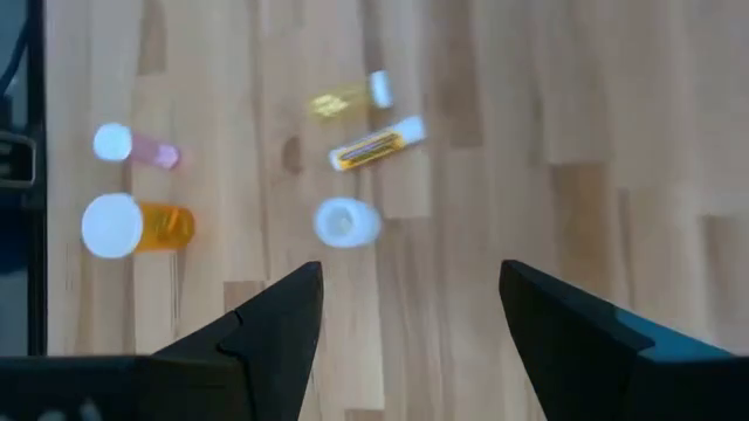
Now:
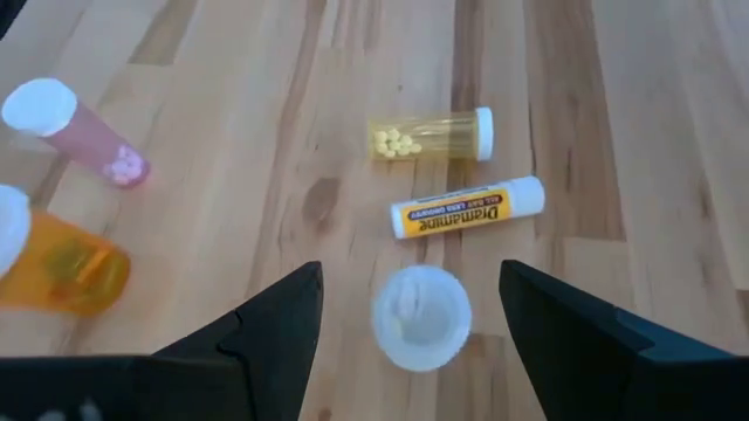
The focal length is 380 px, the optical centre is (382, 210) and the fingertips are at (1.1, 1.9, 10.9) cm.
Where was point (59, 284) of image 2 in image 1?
[160, 234]
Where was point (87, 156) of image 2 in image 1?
[143, 158]
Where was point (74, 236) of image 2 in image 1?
[159, 210]
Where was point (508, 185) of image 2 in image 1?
[400, 125]
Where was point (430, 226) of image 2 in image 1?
[356, 161]
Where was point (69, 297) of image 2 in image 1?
[168, 240]
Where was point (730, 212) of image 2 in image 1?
[554, 112]
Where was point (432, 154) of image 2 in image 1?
[355, 106]
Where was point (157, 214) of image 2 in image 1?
[196, 182]
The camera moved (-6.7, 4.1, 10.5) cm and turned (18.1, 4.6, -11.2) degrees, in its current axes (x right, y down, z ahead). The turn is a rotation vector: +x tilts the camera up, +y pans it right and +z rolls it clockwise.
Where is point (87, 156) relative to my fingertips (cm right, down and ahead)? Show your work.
In image 1: (143, 158)
Lens distortion: small
Corrected for the turn = (143, 158) rotated by (-18.1, -4.6, 11.2) degrees = (105, 228)
Parallax in y = 228 - 156 = 72 px
Pixels from centre = 228 - 210 = 18 px
Depth = (focal length * move down - pixels from centre * move ahead) / parallax = (380 * 4.1 - 18 * 10.5) / 72 = (1558 - 189) / 72 = 1369 / 72 = 19.0 cm
Right of the camera ~ -15.0 cm
Down from the camera ~ -2.8 cm
From the fingertips = (right, down, depth) - fingertips = (-15.0, -2.8, 19.0) - (1.1, 1.9, 10.9) = (-16.1, -4.7, 8.1) cm
Between the fingers? no
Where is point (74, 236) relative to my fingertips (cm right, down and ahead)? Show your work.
In image 1: (159, 210)
Lens distortion: small
Corrected for the turn = (159, 210) rotated by (-18.1, -4.6, 11.2) degrees = (100, 285)
Parallax in y = 285 - 236 = 49 px
Pixels from centre = 285 - 210 = 75 px
Depth = (focal length * move down - pixels from centre * move ahead) / parallax = (380 * 4.1 - 75 * 10.5) / 49 = (1558 - 787.5) / 49 = 770.5 / 49 = 15.7 cm
Right of the camera ~ -12.9 cm
Down from the camera ~ 1.1 cm
From the fingertips = (right, down, depth) - fingertips = (-12.9, 1.1, 15.7) - (1.1, 1.9, 10.9) = (-14.0, -0.8, 4.8) cm
Between the fingers? no
